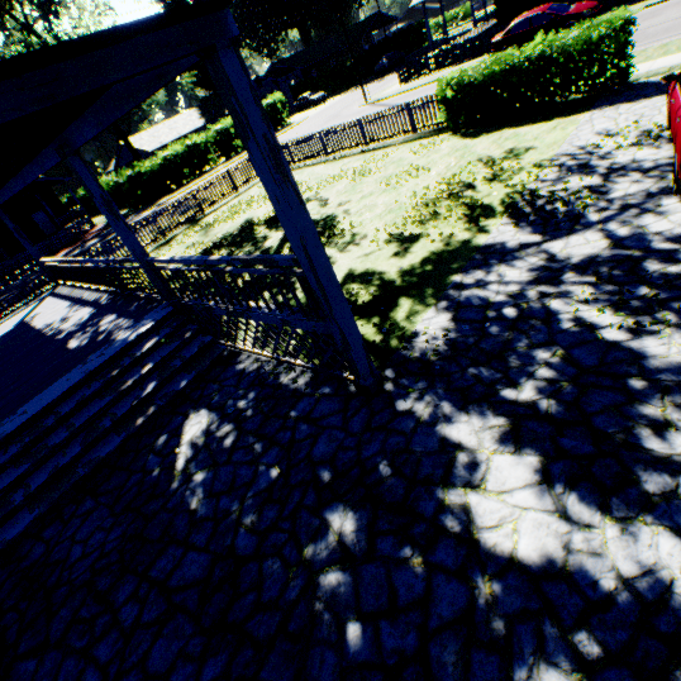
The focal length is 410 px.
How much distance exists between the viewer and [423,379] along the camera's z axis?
5.44 m

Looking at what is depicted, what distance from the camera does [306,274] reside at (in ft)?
15.3

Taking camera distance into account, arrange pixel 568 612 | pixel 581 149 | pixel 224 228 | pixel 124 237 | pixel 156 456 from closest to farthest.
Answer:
1. pixel 568 612
2. pixel 156 456
3. pixel 124 237
4. pixel 581 149
5. pixel 224 228

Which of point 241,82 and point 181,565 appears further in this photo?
point 181,565

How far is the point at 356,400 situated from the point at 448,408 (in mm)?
1261

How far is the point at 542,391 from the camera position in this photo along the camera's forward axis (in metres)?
4.62

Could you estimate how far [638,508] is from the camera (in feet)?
11.3

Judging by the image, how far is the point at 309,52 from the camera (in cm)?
6443

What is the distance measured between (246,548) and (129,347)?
530cm

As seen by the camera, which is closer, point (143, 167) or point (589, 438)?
point (589, 438)

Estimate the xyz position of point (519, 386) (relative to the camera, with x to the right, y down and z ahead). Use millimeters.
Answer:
(2045, 522, 4790)

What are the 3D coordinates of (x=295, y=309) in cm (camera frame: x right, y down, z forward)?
(-67, -47, 594)

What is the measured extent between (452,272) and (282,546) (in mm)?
5192

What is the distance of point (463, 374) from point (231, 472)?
10.8 ft

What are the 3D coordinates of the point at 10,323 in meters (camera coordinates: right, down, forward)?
(-11.03, -0.58, 12.93)

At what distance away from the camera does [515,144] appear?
36.9 ft

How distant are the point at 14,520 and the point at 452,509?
617cm

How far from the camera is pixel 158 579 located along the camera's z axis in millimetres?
4462

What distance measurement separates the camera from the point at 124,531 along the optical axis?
521cm

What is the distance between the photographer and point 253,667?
3464 mm

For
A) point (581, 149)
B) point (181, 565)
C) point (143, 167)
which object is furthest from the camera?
point (143, 167)

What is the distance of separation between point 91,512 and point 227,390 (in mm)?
2592
